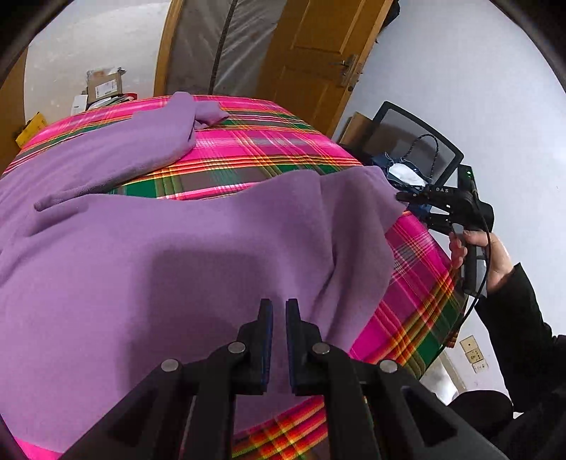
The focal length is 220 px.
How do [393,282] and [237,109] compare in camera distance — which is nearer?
[393,282]

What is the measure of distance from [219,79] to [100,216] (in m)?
1.723

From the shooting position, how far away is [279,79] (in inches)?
45.28

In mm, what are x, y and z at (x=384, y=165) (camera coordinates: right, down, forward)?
(400, -321, 727)

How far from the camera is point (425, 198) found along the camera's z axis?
291mm

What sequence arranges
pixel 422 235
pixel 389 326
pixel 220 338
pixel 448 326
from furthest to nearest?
pixel 422 235 > pixel 448 326 > pixel 389 326 > pixel 220 338

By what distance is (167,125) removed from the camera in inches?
10.18

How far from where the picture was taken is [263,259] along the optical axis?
17.0 cm

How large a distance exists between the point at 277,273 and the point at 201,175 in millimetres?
157

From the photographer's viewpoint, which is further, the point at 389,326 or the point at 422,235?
the point at 422,235

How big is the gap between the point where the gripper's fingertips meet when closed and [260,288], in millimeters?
31

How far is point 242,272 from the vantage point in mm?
161

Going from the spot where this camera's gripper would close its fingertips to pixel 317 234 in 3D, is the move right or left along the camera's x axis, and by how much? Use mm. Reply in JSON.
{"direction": "right", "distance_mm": 32}

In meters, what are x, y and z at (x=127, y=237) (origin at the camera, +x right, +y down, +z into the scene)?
(-0.128, -0.009, 0.148)

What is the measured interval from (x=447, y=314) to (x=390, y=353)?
0.416ft

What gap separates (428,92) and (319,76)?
549mm

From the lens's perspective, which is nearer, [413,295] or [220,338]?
[220,338]

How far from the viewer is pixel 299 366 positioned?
0.238 feet

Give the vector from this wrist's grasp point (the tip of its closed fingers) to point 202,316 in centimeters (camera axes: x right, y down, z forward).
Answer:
(-5.2, 1.1, 0.3)

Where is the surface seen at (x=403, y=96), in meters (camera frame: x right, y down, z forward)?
(0.597, -0.743, 0.738)

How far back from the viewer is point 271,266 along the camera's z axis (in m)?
0.169

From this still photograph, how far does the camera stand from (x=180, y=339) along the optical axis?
12.0 centimetres

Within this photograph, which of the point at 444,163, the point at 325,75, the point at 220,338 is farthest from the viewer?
the point at 325,75

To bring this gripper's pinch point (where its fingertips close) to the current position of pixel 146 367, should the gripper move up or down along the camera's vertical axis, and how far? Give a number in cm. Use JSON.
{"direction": "down", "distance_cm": 3.9}

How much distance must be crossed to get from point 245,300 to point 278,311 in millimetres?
25

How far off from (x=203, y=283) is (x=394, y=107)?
103.3 centimetres

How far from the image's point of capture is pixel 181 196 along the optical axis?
20.6 centimetres
